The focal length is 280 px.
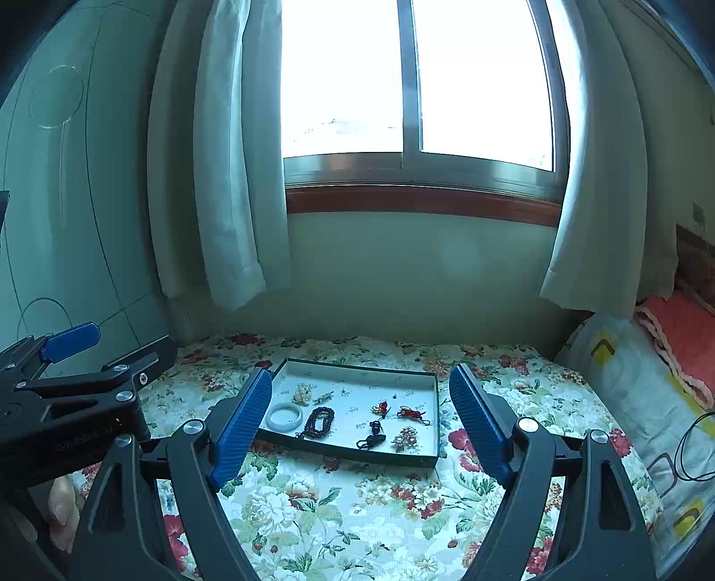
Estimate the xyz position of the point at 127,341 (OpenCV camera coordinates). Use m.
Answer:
(-0.729, 0.132, 0.618)

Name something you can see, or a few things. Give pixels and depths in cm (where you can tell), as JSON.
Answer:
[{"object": "cable", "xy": [676, 456]}, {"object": "pale bangle", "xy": [285, 417]}, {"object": "brooch", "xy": [405, 437], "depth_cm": 42.3}, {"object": "orange blanket", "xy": [670, 358]}, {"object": "dark bead bracelet", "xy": [318, 421]}, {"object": "shallow dark-rimmed tray", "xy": [344, 449], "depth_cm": 37.7}]

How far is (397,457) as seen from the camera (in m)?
0.36

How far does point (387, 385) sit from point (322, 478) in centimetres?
25.5

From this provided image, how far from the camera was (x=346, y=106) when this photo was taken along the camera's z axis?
0.71 m

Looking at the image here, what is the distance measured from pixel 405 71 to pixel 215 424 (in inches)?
36.62

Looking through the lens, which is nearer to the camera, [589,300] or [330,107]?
[589,300]

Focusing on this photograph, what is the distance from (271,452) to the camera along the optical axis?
39.4 centimetres

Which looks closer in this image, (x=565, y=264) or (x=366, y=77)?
(x=565, y=264)

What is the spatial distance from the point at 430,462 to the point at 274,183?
66.8 cm

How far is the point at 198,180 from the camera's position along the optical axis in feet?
1.61

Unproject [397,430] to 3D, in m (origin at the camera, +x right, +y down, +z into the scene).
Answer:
(0.066, 0.233, 0.446)

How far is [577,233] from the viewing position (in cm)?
48.6

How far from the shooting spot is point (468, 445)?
1.308 ft

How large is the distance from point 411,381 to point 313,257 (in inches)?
16.92

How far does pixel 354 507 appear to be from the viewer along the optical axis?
0.30 m

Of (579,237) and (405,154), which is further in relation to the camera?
(405,154)

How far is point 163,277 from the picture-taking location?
66.3 cm
